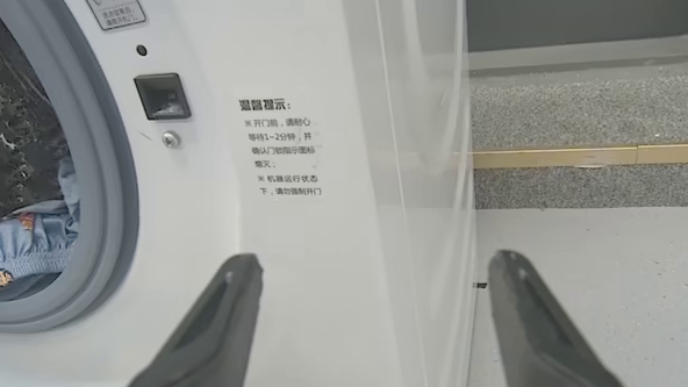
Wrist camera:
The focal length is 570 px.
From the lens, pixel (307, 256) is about 28.3 cm away.
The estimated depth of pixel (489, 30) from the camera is 116.5 cm.
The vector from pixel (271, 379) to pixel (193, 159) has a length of 13.9 cm.
